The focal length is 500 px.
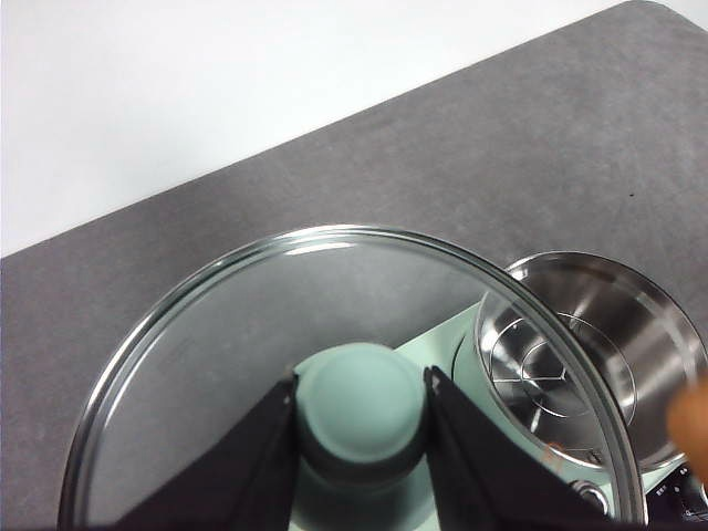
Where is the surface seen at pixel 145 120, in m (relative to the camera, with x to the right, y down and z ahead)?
(-0.213, -0.143, 0.495)

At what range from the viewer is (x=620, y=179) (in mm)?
613

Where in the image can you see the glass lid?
(222, 354)

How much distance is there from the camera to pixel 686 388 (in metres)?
0.338

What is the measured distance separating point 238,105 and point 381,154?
17.7 cm

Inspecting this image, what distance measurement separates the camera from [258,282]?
0.577 ft

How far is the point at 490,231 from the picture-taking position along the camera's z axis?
0.563 m

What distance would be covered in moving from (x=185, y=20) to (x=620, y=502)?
0.476m

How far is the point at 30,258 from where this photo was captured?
0.519 m

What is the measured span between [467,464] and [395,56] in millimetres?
619

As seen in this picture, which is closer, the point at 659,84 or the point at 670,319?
the point at 670,319

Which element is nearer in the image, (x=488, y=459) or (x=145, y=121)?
(x=488, y=459)

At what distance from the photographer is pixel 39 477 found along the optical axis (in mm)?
409

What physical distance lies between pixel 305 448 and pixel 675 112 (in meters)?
0.766

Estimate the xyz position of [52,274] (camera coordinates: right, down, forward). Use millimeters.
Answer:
(-313, 9, 510)

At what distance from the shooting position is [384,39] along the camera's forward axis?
0.594 metres

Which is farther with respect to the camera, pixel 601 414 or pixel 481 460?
pixel 601 414

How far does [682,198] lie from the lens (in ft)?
1.973
